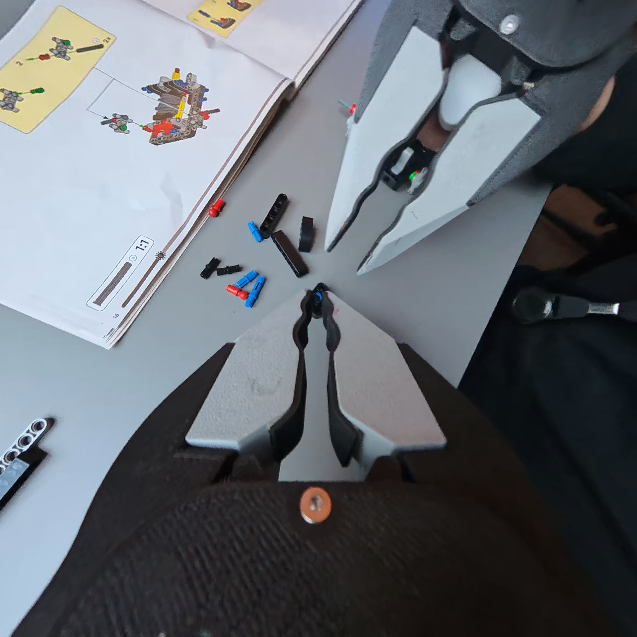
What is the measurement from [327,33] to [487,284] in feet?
0.996

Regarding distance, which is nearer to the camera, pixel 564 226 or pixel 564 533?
pixel 564 533

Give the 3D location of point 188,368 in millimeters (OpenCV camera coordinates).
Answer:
(-80, 31, 166)

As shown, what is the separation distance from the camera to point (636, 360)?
0.570 feet

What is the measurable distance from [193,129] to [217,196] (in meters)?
0.057

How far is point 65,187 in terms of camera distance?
7.09 inches

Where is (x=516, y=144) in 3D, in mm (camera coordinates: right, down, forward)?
(87, -76, 117)

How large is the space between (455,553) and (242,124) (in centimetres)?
26.9

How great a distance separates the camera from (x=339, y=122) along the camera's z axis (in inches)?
9.87

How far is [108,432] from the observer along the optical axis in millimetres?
148

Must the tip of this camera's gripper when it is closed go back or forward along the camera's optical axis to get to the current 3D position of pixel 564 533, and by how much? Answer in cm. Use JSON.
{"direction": "forward", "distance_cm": 2.9}

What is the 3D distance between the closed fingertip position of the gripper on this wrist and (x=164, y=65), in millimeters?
237

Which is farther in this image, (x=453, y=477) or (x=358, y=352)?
(x=358, y=352)

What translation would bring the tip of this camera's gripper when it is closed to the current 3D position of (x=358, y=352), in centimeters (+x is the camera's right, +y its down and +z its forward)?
(1.4, 2.7, -6.1)

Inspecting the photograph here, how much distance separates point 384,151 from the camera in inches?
5.13

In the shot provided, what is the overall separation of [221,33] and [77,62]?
12.3 cm

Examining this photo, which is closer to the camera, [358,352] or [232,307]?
[358,352]

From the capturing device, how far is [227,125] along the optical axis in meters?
0.211

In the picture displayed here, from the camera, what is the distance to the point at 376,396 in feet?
0.249

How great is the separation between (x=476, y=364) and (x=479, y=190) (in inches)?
7.18

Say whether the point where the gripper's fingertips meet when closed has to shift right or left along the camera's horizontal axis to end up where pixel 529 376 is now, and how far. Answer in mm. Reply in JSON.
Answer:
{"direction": "right", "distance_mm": 171}

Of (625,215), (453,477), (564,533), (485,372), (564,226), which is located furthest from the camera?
(564,226)

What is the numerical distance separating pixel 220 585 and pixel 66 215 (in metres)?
0.229

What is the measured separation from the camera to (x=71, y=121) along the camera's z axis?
19.4 cm

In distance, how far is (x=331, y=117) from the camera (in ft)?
0.824

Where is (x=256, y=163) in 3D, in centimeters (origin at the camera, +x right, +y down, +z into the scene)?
(-5.2, -12.8, 22.1)

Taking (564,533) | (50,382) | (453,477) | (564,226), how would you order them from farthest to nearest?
(564,226)
(564,533)
(50,382)
(453,477)
